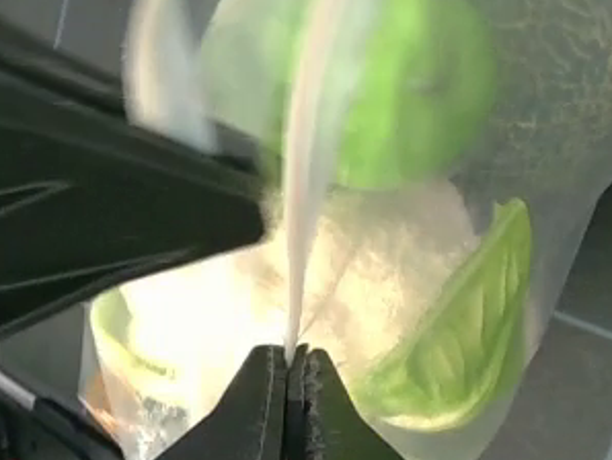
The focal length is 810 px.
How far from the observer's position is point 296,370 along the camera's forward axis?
12.8 cm

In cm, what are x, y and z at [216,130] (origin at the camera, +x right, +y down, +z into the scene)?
(-1.6, -1.7, 14.3)

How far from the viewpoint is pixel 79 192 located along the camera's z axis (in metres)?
0.132

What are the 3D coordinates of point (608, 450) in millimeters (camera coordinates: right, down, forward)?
(132, 96, 346)

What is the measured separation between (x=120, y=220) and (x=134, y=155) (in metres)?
0.014

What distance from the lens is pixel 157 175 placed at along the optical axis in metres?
0.132

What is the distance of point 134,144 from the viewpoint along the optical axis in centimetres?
13.1

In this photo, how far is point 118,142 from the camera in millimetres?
129

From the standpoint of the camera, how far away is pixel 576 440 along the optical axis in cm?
35.4

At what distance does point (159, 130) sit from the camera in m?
0.136

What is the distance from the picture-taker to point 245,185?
14.2 centimetres

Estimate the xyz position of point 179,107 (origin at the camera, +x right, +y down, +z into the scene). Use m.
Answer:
(-0.022, -0.021, 0.140)

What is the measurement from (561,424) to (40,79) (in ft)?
0.981

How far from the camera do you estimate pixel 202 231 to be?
144 millimetres
